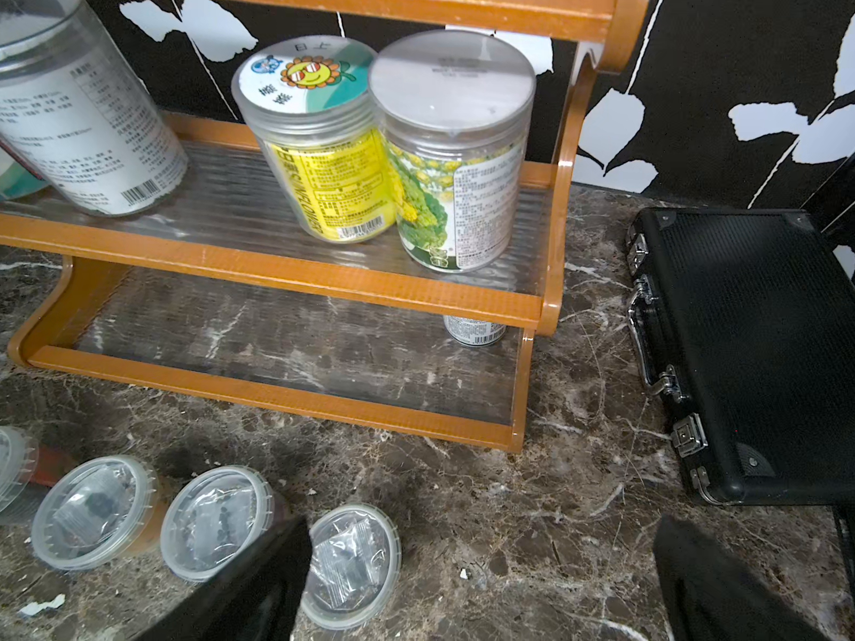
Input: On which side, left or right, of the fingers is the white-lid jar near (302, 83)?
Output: left
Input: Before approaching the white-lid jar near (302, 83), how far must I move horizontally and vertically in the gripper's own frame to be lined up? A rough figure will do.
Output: left: 10 centimetres; up: 11 centimetres
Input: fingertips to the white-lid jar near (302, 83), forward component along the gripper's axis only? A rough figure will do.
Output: 17 centimetres
